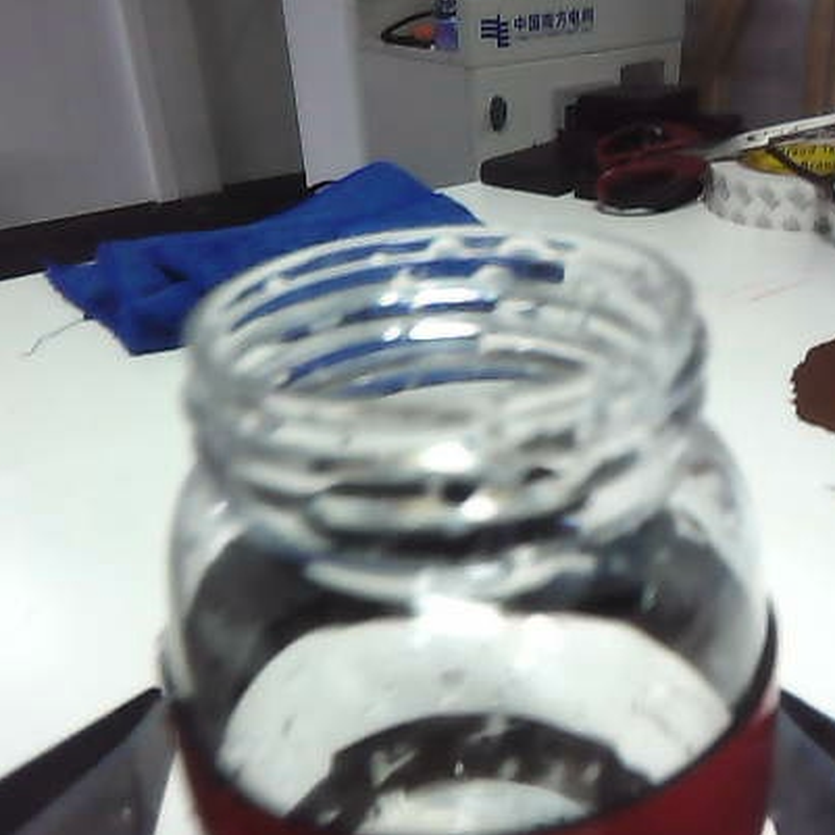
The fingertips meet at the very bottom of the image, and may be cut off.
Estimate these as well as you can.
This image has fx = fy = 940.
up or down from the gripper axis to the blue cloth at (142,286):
down
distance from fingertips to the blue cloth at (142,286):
0.400 m
